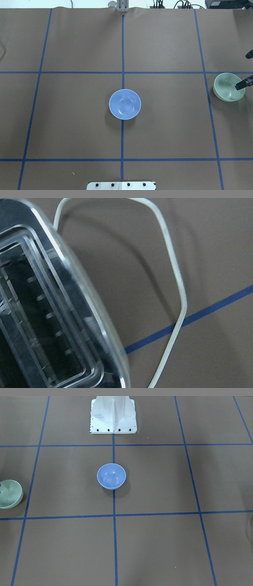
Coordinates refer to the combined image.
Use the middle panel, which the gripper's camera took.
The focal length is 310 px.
Tell me the distance from the viewpoint to the spot at (x=246, y=347).
A: 2.341 m
B: 1.353 m
C: 0.782 m
D: 0.452 m
Answer: D
More than 0.15 m between the camera and the spot at (x=97, y=363)?
A: Yes
B: No
Answer: A
How far is the spot at (x=188, y=241) from where the picture was taken?
A: 0.998 m
B: 0.471 m
Answer: B
please estimate depth for the spot at (x=191, y=285)
A: 0.146 m
B: 0.463 m
C: 0.260 m
D: 0.826 m
Answer: B
is the spot at (x=126, y=305) further away than 0.27 m from cam
A: Yes
B: No
Answer: A
Can you tell if the spot at (x=154, y=323) is more than 0.7 m away from the camera?
A: Yes
B: No
Answer: B
